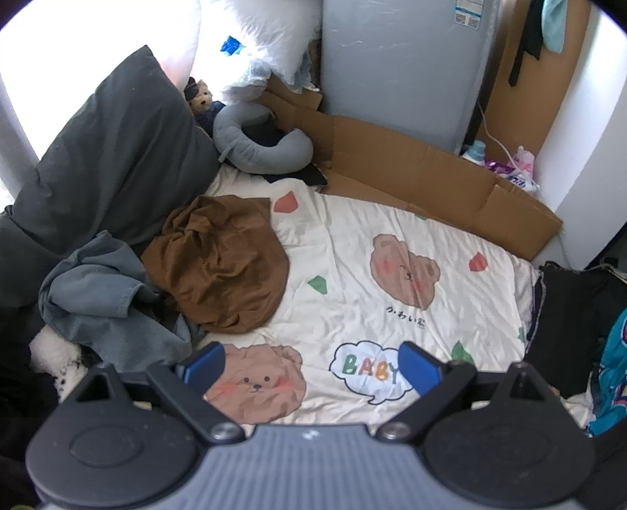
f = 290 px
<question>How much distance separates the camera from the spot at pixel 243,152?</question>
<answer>0.671 metres, roughly.</answer>
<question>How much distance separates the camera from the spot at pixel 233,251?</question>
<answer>0.614 metres, roughly.</answer>
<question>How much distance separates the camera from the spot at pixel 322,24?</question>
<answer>0.577 metres, roughly.</answer>
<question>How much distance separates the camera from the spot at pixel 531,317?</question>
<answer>0.628 metres, roughly.</answer>
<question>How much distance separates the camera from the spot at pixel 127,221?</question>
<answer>0.510 metres, roughly.</answer>
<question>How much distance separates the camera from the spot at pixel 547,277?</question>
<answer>0.589 metres, roughly.</answer>
